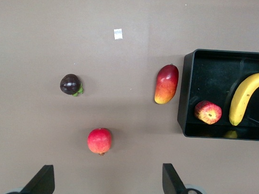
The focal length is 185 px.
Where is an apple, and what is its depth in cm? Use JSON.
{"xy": [207, 112], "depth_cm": 53.8}
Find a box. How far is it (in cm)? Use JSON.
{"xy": [188, 97], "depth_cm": 50.1}
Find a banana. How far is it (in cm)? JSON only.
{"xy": [245, 97], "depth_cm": 54.4}
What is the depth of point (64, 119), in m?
0.614
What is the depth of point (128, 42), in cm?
55.7
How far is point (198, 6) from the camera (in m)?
0.533
